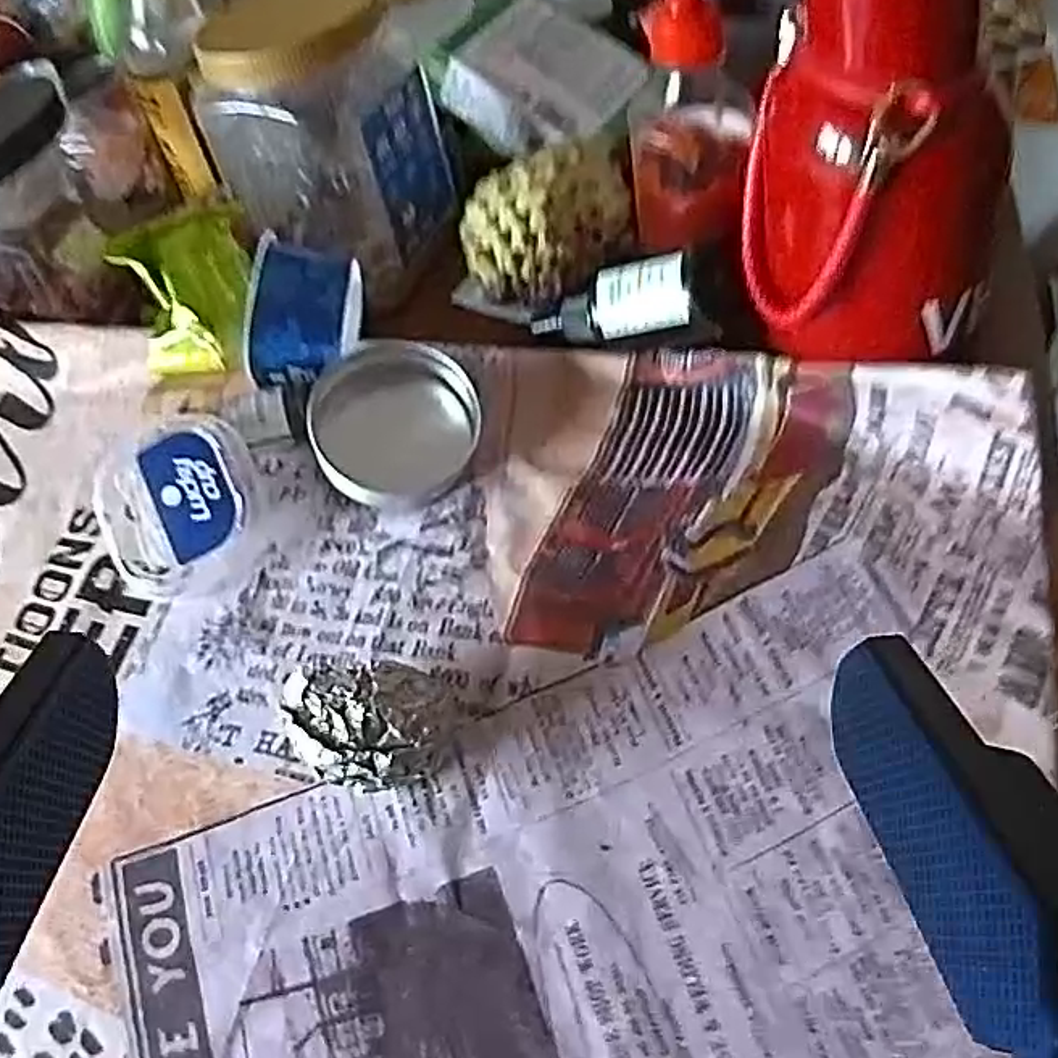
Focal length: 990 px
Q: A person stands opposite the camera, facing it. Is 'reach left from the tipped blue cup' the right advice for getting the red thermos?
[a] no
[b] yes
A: [b] yes
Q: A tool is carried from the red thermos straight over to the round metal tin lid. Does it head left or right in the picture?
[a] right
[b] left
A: [b] left
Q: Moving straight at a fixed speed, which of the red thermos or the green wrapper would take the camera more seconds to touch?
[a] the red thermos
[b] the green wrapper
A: [b] the green wrapper
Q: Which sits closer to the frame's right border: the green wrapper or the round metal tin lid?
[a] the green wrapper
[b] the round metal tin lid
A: [b] the round metal tin lid
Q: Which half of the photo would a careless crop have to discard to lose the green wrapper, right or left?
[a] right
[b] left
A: [b] left
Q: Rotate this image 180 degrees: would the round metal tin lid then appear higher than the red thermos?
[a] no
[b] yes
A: [b] yes
